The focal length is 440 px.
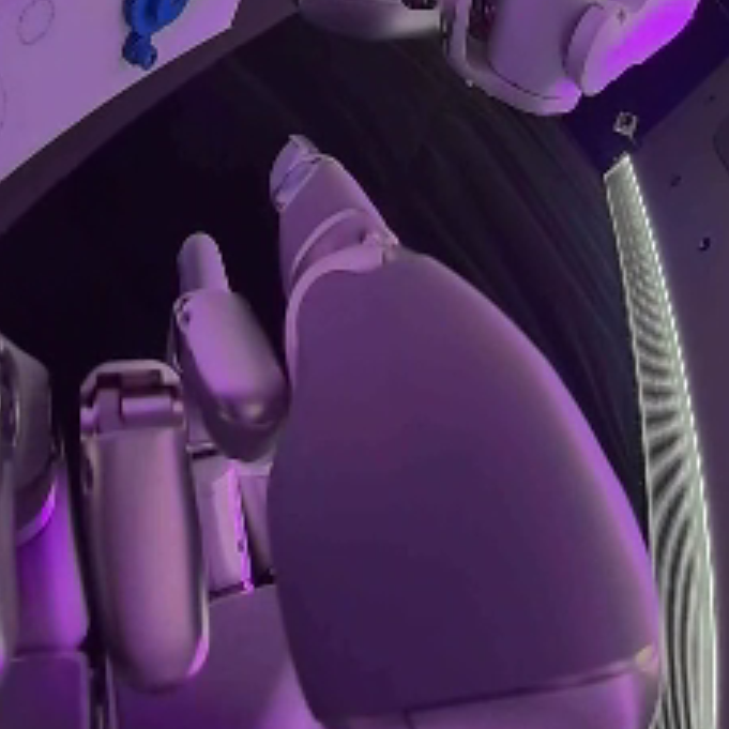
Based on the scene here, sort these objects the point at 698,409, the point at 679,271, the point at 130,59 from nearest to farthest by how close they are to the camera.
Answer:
1. the point at 130,59
2. the point at 698,409
3. the point at 679,271

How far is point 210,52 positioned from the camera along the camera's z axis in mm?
389

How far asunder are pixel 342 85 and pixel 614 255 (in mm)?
1676

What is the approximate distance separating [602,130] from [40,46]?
3.069 m

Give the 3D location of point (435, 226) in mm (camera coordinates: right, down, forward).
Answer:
(198, -303, 1164)

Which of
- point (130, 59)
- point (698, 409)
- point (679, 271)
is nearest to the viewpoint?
point (130, 59)

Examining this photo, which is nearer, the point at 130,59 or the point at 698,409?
the point at 130,59

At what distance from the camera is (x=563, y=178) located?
1.986m

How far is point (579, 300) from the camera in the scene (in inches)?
61.91

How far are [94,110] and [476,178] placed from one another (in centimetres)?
134.3

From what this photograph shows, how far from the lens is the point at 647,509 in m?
1.283

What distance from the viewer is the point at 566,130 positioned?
94.46 inches

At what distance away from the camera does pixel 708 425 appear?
123.8 cm

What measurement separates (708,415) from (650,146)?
5.677ft

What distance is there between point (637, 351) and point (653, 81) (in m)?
1.683

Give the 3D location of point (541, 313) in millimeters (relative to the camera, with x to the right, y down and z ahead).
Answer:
(581, -129, 1357)

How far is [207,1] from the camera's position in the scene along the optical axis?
0.308m

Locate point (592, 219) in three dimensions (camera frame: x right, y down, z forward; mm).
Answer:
(1195, -580, 2035)

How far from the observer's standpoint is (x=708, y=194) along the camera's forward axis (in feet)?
5.589

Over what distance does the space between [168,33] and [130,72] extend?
47 millimetres

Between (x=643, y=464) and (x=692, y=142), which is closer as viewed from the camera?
(x=643, y=464)

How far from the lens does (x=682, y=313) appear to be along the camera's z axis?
1545 mm
